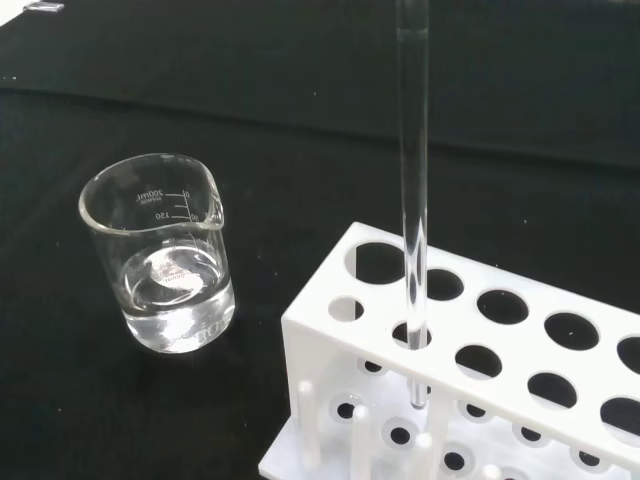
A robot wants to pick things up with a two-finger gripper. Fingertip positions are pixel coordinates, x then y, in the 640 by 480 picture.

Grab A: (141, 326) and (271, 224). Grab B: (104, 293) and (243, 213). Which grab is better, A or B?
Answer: B

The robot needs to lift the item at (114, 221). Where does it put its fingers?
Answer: [[72, 256], [239, 213]]

